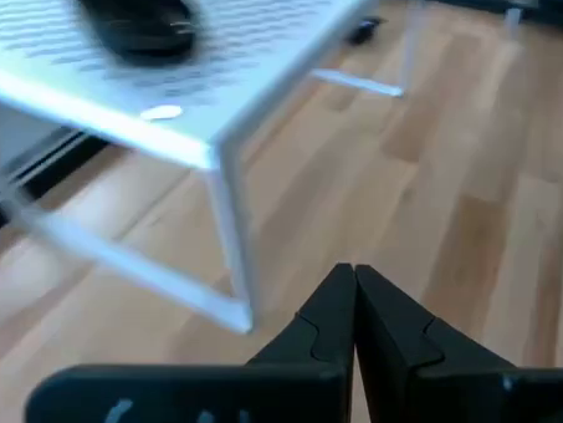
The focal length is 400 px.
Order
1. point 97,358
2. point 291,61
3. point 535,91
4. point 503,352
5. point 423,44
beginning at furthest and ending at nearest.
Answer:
point 423,44 → point 535,91 → point 97,358 → point 503,352 → point 291,61

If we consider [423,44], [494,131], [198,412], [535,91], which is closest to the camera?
[198,412]

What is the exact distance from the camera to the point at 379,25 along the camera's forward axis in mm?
585

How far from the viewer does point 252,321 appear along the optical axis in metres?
0.28

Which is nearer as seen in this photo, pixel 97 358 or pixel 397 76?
pixel 97 358

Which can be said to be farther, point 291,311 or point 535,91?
point 535,91

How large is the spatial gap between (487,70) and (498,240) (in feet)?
0.92

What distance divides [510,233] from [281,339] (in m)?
0.31

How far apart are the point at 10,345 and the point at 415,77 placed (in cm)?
47.5

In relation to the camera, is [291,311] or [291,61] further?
[291,311]

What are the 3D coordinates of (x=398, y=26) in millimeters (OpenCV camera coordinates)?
(172, -272, 579)

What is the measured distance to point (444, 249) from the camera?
0.31m

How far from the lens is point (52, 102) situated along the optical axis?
0.617 feet

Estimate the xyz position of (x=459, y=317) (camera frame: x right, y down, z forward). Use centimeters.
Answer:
(12.3, 7.4, 26.6)

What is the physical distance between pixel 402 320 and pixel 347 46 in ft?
1.77

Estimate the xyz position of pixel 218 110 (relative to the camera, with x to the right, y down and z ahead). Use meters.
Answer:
(-0.026, -0.042, 0.170)

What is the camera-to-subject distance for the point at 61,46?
0.731ft

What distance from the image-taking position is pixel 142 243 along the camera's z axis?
0.34 meters

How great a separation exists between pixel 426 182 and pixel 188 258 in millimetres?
218

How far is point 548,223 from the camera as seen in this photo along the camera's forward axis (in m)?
0.31

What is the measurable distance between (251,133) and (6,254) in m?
0.28

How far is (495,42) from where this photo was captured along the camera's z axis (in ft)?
1.75

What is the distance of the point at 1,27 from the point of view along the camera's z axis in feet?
0.80
